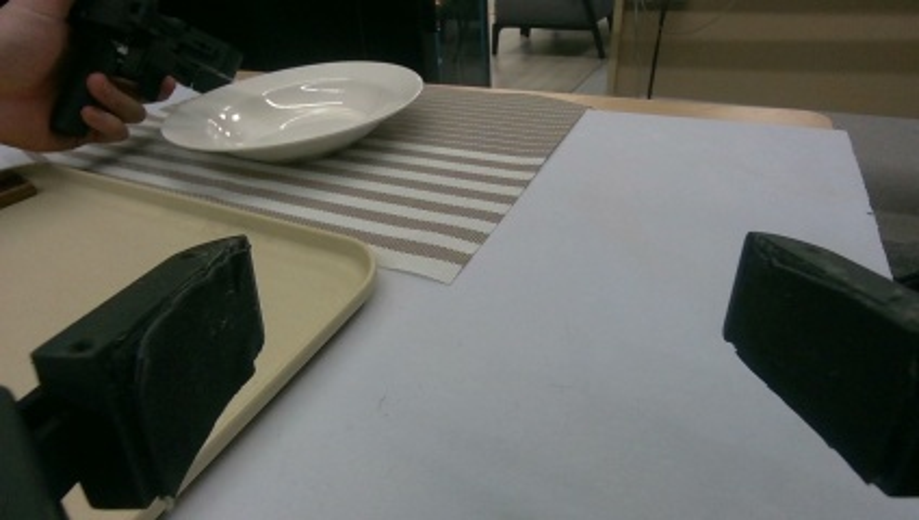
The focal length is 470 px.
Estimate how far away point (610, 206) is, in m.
0.285
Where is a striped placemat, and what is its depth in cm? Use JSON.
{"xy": [417, 189], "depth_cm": 32.3}
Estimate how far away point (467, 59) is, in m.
1.923
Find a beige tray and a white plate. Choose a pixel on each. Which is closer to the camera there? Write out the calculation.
Beige tray: pixel (87, 235), depth ≈ 30.4 cm
White plate: pixel (289, 113), depth ≈ 44.8 cm
Comparison: 30.4 < 44.8
Closer to the camera: beige tray
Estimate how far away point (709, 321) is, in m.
0.202
